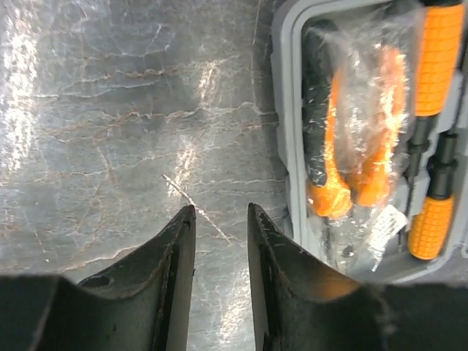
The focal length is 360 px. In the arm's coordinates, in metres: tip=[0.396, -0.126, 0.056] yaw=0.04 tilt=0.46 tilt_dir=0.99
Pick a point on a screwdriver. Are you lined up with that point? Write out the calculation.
Screwdriver: pixel (428, 234)
Spot straight below the gripper: (196, 165)
Gap right in the image ~ 0.149 m
Gap up in the image ~ -0.063 m
Image right, in the arm's axes = (cos(yaw), sin(yaw)) = (cos(0.04), sin(0.04)) = (0.999, 0.040)
Image up, in the arm's axes = (-sin(yaw), cos(yaw)) = (-0.040, 0.999)
Move = gap right * image right + gap up * image up = 0.149 * (0.999, 0.040) + (-0.063) * (-0.040, 0.999) = (0.151, -0.057) m
Goal = tip + move = (0.396, -0.126) + (0.151, -0.057) = (0.547, -0.183) m
Length of the move = sqrt(0.151**2 + (-0.057)**2) = 0.161 m
Lined up (within 0.02 m)? 0.161 >= 0.02, so no
